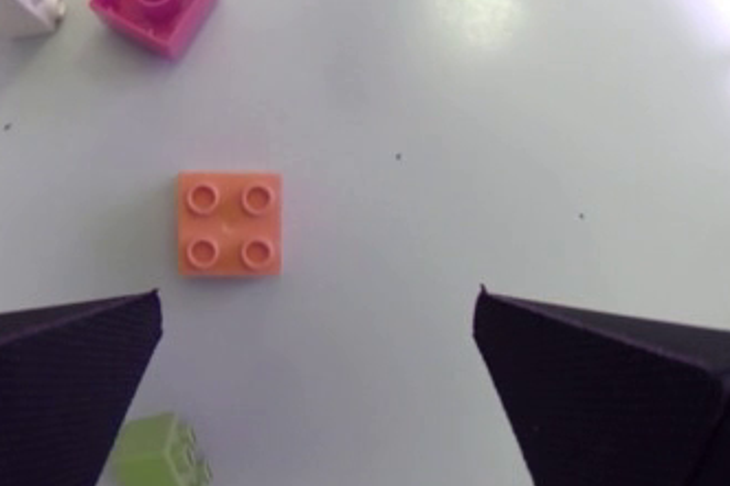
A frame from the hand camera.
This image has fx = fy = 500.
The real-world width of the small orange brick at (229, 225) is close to 1.2 inches.
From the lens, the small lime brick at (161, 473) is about 5.0 inches away.
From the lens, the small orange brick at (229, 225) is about 5.7 inches away.
